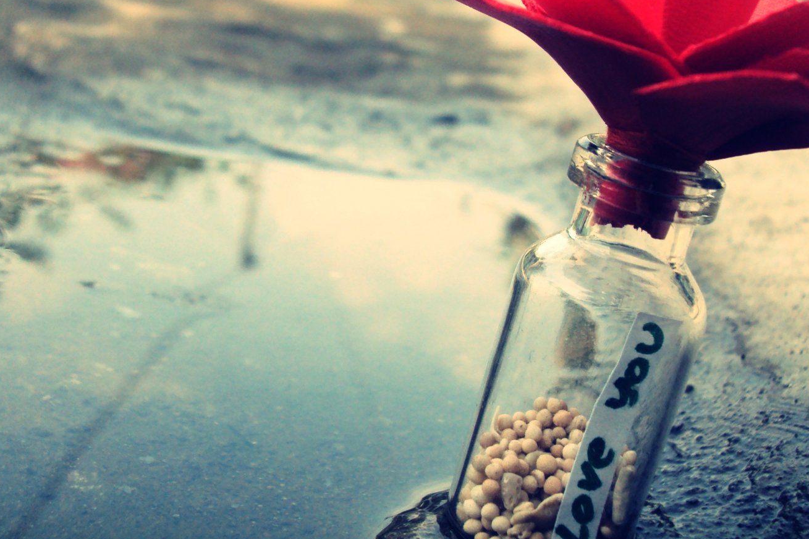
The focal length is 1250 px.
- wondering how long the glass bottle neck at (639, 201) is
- 1.7 centimeters
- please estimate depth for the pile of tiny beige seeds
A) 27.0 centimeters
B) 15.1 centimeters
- B) 15.1 centimeters
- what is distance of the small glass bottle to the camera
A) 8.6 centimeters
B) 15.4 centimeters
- B) 15.4 centimeters
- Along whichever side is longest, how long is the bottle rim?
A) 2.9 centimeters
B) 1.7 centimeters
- B) 1.7 centimeters
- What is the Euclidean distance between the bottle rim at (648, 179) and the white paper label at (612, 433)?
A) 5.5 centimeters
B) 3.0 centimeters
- B) 3.0 centimeters
